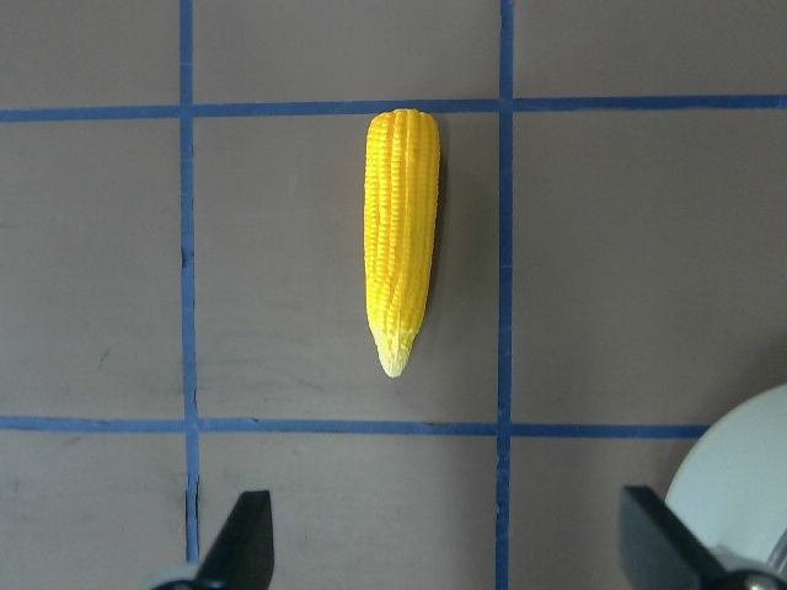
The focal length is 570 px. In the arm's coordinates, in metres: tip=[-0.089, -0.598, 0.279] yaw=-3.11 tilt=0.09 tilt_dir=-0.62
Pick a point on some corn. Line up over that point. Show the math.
Corn: pixel (402, 138)
Going straight down, the gripper lands at: (439, 354)
Gap right in the picture ~ -0.023 m
Gap up in the picture ~ 0.154 m
Picture right, in the arm's axes = (cos(yaw), sin(yaw)) = (cos(-3.11), sin(-3.11)) = (-1.000, -0.032)
Picture up, in the arm's axes = (-sin(yaw), cos(yaw)) = (0.032, -1.000)
Move = gap right * picture right + gap up * picture up = -0.023 * (-1.000, -0.032) + 0.154 * (0.032, -1.000) = (0.028, -0.153) m
Target = tip + move = (-0.089, -0.598) + (0.028, -0.153) = (-0.061, -0.751) m
Length of the move = sqrt(0.028**2 + (-0.153)**2) = 0.156 m
Lined up already (within 0.02 m)? 0.156 >= 0.02, so no
